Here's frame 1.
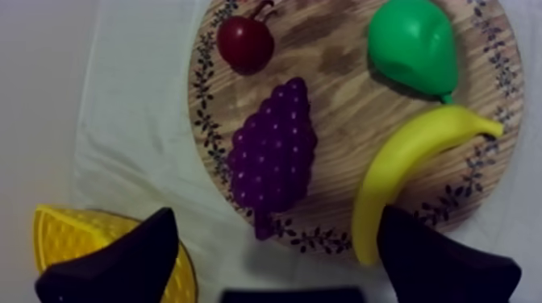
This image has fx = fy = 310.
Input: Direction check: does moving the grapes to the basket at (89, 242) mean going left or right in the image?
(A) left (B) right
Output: A
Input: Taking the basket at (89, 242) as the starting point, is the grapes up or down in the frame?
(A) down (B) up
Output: B
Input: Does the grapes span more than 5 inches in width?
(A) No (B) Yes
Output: A
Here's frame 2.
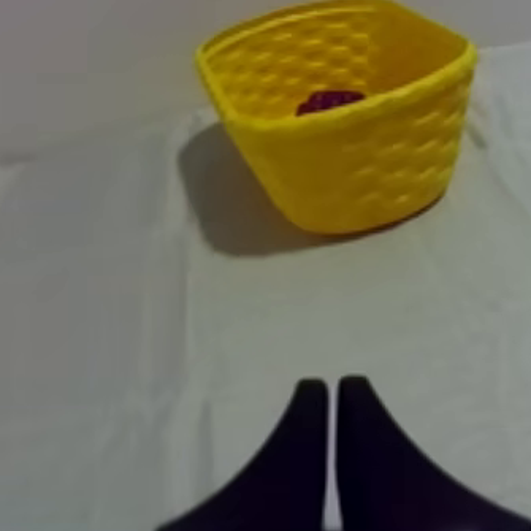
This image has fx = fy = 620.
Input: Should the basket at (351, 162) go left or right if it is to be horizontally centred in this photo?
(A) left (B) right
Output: A
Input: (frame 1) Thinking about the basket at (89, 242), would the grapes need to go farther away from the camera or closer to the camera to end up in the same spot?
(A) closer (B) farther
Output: B
